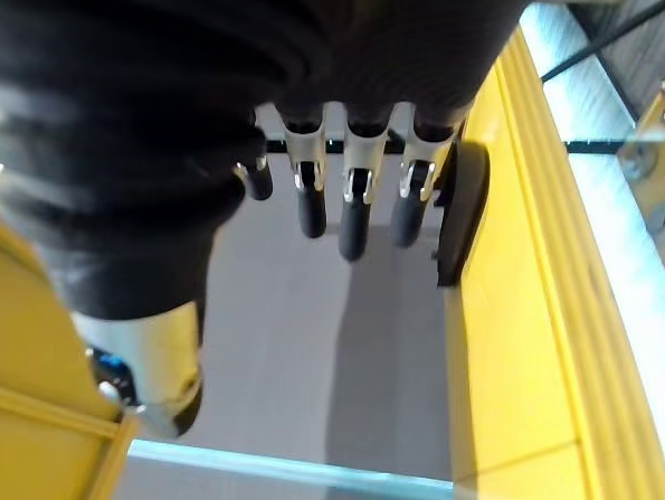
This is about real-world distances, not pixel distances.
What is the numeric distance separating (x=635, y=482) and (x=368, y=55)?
314mm

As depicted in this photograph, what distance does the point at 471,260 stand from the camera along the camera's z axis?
596 mm

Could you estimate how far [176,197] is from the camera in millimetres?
58

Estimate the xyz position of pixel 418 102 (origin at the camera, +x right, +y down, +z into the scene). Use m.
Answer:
(0.026, -0.045, 0.112)

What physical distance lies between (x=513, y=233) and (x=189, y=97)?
432 millimetres

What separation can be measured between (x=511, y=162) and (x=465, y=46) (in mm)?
397

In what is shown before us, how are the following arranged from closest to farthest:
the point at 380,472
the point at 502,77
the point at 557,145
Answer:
1. the point at 557,145
2. the point at 502,77
3. the point at 380,472

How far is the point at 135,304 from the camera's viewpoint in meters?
0.068

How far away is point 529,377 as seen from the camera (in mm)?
343

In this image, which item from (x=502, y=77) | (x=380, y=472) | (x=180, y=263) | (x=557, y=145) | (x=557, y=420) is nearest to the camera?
(x=180, y=263)

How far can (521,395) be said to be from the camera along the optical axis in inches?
14.06

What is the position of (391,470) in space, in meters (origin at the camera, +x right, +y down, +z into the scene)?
(0.136, 0.506, 0.786)

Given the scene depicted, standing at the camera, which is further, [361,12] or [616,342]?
[616,342]

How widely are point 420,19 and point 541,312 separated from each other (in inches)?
12.90

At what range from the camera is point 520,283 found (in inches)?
15.25

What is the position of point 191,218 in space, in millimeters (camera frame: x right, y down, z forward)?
(-25, -5, 61)

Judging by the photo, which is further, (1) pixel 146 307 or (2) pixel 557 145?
(2) pixel 557 145

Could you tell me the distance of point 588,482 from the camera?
232 mm

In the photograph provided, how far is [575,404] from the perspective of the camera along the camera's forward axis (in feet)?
0.867

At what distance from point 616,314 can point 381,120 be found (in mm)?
293

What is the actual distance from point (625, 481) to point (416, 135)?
0.269m

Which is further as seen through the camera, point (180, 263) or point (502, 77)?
point (502, 77)

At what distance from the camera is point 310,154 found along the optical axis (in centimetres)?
16.6
